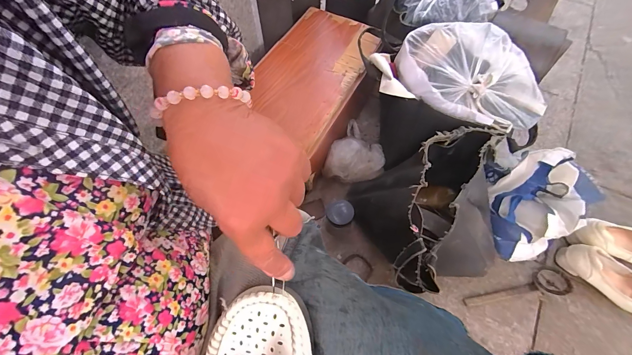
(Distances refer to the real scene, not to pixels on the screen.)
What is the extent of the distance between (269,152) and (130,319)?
0.147 meters

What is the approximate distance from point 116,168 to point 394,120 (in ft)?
1.876

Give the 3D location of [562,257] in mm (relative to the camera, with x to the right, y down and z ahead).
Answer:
(556, 182, 669)

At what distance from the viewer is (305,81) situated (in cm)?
72.7

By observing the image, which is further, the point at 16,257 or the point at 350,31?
the point at 350,31

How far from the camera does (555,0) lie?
3.470 feet

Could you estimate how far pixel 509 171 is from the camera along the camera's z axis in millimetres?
611

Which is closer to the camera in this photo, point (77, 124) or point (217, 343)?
point (77, 124)

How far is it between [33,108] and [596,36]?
60.82 inches

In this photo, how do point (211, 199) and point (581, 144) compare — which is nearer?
point (211, 199)

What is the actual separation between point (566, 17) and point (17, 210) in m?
1.575

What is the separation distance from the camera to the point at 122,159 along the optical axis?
0.595 ft

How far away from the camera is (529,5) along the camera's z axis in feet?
3.632

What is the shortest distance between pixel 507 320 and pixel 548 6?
3.560 feet

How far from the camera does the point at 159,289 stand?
221 mm

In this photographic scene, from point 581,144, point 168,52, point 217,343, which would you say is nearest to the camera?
point 168,52

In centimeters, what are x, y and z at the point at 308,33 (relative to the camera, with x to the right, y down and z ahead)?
(-1.9, -38.9, 80.2)

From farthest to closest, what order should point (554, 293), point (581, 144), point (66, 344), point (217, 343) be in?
1. point (581, 144)
2. point (554, 293)
3. point (217, 343)
4. point (66, 344)

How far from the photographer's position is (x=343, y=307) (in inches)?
10.11

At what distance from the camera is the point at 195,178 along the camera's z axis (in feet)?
0.610

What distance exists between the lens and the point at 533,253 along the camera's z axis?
679 mm

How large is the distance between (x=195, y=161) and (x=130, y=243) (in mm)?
72

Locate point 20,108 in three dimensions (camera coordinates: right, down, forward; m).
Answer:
(-0.147, -0.034, 0.148)
